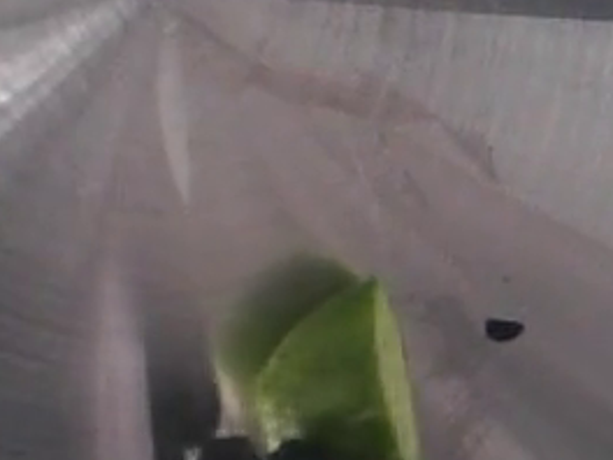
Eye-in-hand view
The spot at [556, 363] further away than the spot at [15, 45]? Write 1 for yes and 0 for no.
1

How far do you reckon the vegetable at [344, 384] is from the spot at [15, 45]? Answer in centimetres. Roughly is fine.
around 5 centimetres

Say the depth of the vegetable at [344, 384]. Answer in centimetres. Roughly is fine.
around 12 centimetres

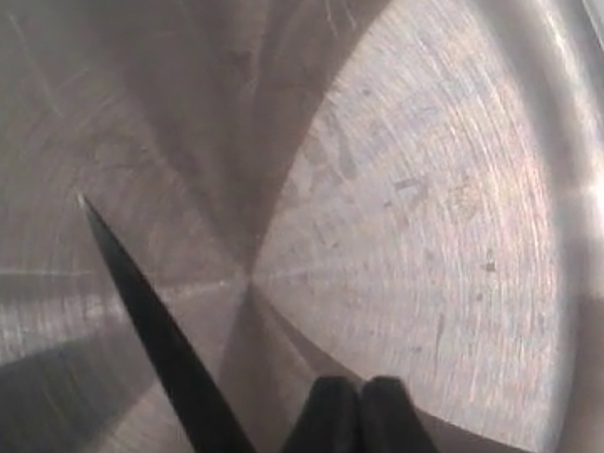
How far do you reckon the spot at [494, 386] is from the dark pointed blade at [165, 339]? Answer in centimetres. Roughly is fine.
around 10 centimetres

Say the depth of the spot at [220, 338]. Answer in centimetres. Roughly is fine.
around 17 centimetres

